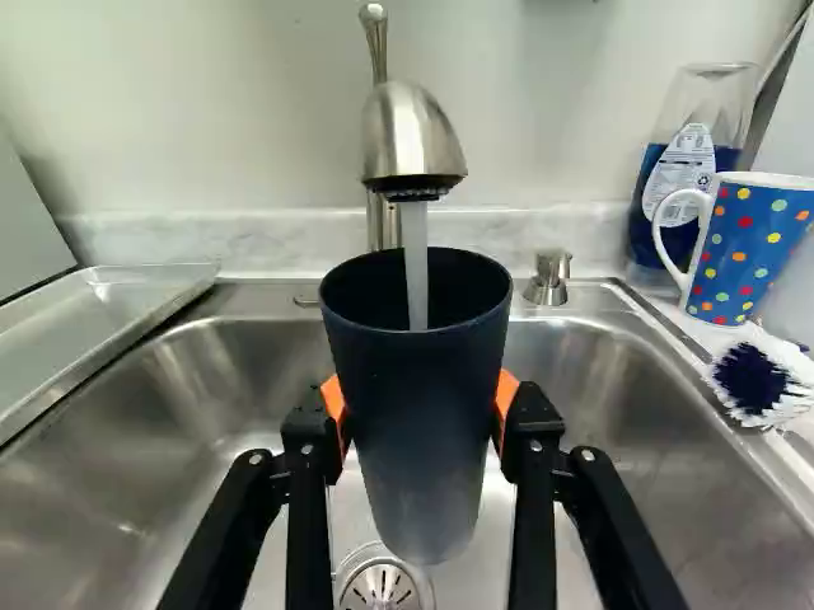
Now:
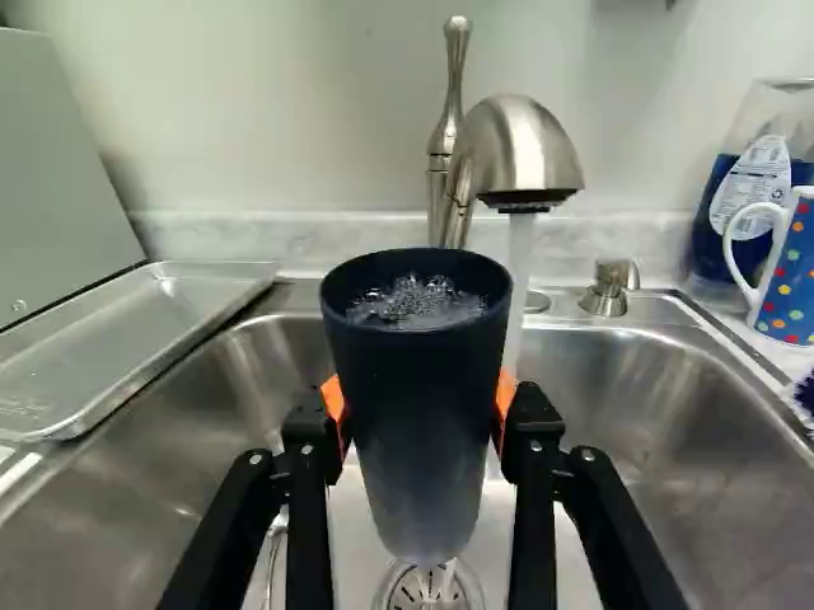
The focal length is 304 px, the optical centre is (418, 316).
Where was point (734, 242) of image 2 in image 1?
[662, 228]
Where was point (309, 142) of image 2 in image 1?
[245, 137]
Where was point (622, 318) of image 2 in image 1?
[562, 307]
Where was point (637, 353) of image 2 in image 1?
[578, 341]
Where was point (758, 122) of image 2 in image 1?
[683, 110]
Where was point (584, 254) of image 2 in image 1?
[527, 246]
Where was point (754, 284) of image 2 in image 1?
[685, 268]
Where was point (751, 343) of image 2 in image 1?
[680, 326]
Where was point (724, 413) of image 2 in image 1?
[654, 394]
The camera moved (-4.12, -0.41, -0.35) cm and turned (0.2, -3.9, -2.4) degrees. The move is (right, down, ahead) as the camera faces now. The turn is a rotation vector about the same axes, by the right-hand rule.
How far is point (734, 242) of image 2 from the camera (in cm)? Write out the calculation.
Match in image 1: (662, 228)
Lens distortion: too large to triangulate
Estimated depth ≈ 33.2 cm
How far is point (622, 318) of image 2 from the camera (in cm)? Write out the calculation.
Match in image 1: (562, 307)
Lens distortion: small
Corrected for the turn = (562, 307) rotated by (-0.2, 3.9, 2.4) degrees = (588, 314)
Disparity in x = 588 − 622 = -34 px
Pixels from centre = 588 − 418 = 170 px
Depth = (focal length × move right − pixels from centre × move ahead) / disparity = (304 × (-4.12) − 170 × (-0.35)) / (-34) = (-1252.48 − (-59.5)) / (-34) = -1192.98 / (-34) = 35.1 cm
